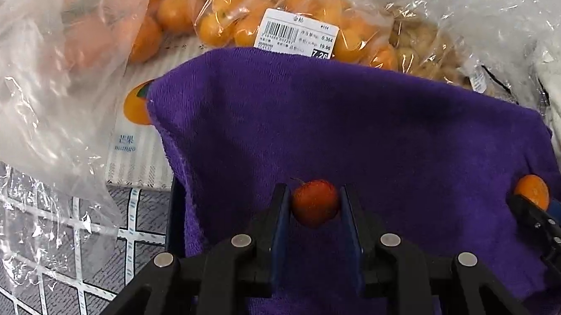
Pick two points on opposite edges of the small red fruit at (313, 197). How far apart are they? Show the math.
Actual span ≈ 2.1 cm
Opposite edges: (305, 182), (326, 222)
Span in the image = √((326 - 305)² + (222 - 182)²) = 45 px
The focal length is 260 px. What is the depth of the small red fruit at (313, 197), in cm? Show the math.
Distance from the camera = focal length · actual span / span in the image = 260 · 2.1 / 45 = 12.1 cm
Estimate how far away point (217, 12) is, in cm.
17.0
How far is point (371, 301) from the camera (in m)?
0.12
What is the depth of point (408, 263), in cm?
6.5
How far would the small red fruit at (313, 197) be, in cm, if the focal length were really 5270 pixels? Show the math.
Distance from the camera = focal length · actual span / span in the image = 5270 · 2.1 / 45 = 245.9 cm
